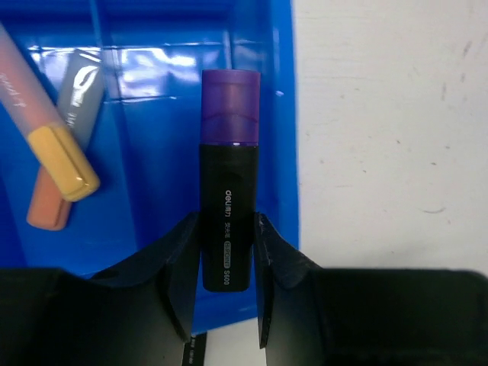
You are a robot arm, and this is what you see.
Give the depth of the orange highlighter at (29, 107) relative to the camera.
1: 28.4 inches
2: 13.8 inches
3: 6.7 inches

3

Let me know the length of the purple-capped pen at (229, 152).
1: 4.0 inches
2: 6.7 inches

1

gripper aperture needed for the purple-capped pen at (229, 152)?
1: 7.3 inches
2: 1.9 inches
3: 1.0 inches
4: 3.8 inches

3

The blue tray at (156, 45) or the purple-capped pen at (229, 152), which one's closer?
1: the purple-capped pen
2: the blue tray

1

